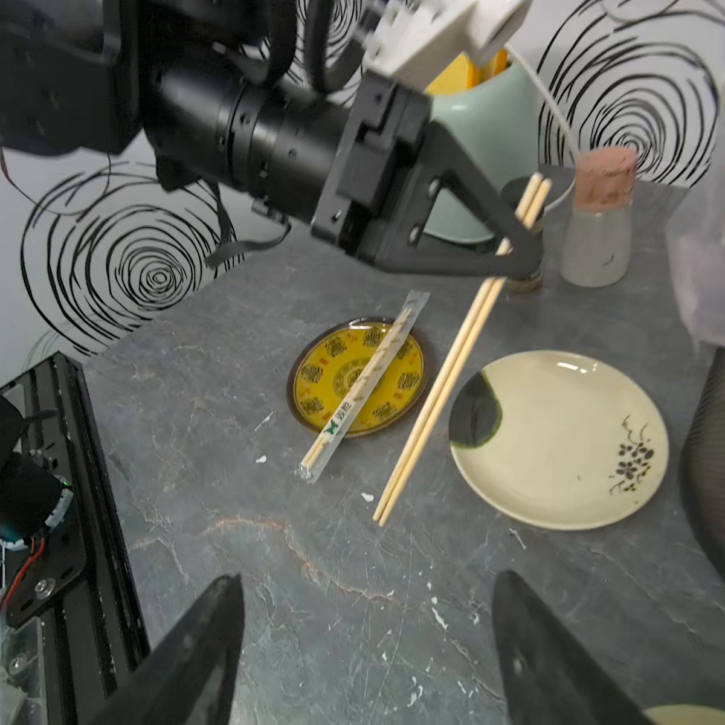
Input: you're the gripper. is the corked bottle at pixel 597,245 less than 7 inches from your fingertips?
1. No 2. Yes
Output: 1. No
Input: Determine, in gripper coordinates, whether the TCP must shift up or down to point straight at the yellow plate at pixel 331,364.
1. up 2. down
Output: 2. down
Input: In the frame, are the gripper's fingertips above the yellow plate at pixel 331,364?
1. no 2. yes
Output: 1. no
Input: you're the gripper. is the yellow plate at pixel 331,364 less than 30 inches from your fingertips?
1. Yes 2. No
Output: 1. Yes
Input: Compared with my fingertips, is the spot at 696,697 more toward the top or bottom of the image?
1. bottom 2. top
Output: 1. bottom
